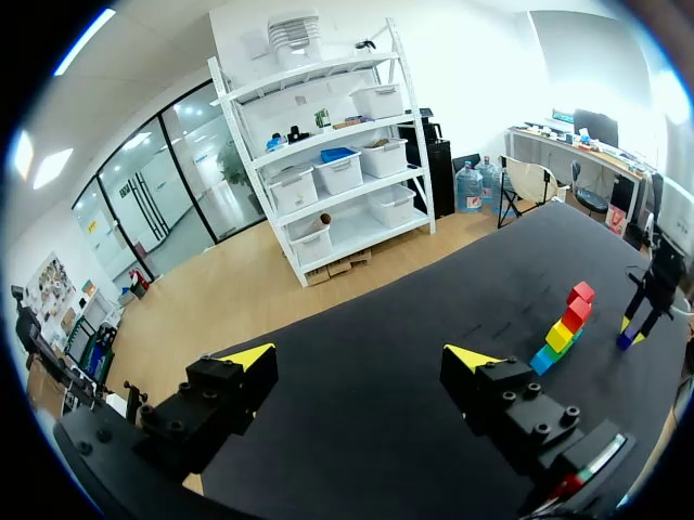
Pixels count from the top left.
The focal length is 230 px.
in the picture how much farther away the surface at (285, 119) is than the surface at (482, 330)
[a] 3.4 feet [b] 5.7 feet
a

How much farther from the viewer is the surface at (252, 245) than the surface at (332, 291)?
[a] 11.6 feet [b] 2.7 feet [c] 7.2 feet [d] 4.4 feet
b

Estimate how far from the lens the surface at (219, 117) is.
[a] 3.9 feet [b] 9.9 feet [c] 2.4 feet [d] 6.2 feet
d

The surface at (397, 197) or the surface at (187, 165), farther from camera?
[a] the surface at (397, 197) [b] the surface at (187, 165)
b

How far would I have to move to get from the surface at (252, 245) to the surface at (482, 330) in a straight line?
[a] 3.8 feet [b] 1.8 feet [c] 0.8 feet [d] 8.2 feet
d

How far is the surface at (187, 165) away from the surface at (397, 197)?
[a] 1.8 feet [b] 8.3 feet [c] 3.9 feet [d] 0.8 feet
b

